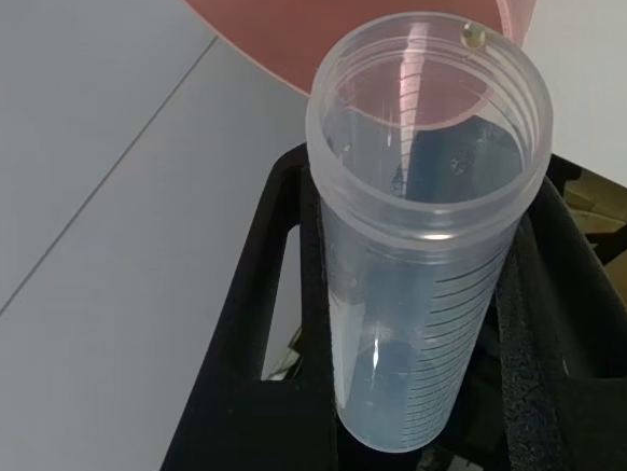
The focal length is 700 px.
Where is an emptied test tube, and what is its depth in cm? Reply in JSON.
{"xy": [421, 236], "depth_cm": 9.7}
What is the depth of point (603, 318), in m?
0.088
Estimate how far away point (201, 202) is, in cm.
49.7
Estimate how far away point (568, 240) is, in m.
0.101
